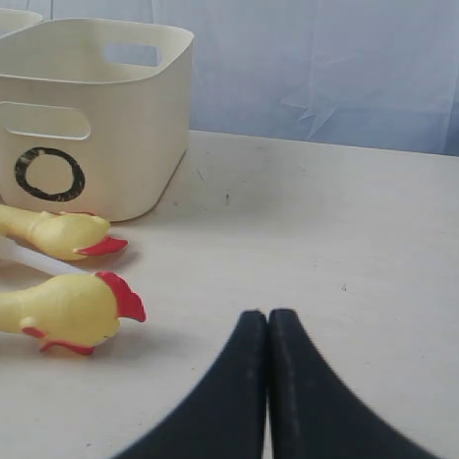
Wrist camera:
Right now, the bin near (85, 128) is 14.0 in from the gripper tips.
